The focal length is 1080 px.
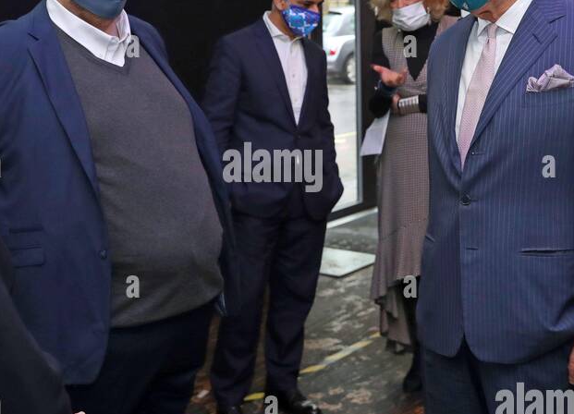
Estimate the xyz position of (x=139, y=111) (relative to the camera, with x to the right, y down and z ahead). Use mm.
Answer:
(-380, -246, 2783)

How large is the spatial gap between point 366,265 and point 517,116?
182 inches

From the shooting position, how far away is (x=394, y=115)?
460cm

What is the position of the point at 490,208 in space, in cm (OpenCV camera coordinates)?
(46, 0, 243)

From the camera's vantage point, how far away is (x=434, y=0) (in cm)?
455

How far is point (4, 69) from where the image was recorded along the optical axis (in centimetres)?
265

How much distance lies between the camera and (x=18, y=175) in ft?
8.64

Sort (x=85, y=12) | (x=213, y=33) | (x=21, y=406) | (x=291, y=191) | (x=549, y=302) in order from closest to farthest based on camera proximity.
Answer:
(x=21, y=406) → (x=549, y=302) → (x=85, y=12) → (x=291, y=191) → (x=213, y=33)

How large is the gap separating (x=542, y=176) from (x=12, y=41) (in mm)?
1326

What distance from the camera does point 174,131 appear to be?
286 cm

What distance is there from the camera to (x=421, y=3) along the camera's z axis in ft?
14.9

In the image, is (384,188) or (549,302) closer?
(549,302)

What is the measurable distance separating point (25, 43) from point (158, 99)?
38cm

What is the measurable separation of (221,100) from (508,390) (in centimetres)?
205

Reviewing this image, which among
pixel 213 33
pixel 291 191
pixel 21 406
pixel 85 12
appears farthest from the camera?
pixel 213 33

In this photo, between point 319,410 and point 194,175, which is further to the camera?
point 319,410

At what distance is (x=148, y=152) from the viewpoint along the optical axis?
2762mm

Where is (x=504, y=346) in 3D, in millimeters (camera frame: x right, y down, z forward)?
(484, 310, 2422)

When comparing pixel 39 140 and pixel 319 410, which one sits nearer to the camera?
pixel 39 140

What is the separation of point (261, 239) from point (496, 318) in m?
1.91

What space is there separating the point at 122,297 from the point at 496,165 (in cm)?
99

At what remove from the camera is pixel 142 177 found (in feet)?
9.00

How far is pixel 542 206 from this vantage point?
241 cm
